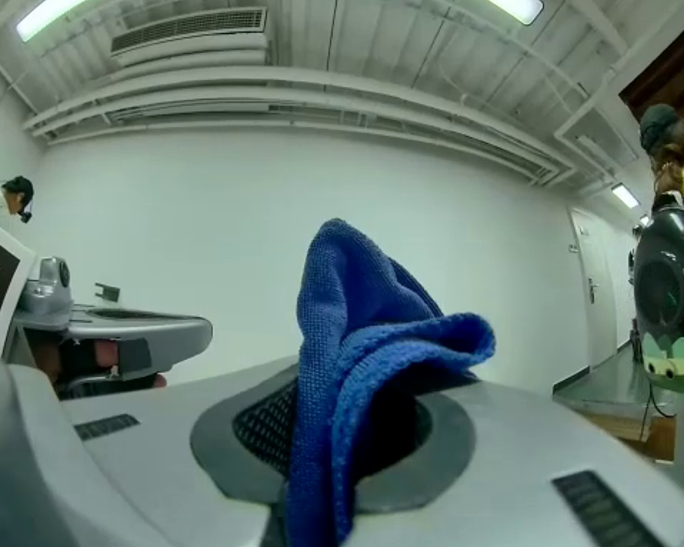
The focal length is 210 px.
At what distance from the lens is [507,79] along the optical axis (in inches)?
45.77

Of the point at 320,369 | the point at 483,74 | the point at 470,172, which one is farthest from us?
the point at 470,172

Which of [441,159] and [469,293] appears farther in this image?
[441,159]

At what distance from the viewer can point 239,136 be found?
1537 mm

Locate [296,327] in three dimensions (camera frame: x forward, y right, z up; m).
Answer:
(1.311, -0.282, -0.341)

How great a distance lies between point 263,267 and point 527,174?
296.8 centimetres

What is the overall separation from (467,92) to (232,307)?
2659 mm

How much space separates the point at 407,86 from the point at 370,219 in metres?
1.308

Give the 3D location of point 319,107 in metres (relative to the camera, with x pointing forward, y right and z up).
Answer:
(1.537, -0.197, 1.444)

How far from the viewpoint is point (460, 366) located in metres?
0.078

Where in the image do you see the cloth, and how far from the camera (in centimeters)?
(357,357), 8.3 centimeters

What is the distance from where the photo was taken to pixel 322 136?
1.667 meters

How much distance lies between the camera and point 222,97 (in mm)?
1292

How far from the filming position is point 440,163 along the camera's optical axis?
1.821 meters

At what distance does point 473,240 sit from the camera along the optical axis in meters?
1.684

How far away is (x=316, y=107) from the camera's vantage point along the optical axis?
1.531 metres

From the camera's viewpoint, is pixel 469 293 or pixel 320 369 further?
pixel 469 293

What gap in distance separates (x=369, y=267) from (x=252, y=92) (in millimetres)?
1882
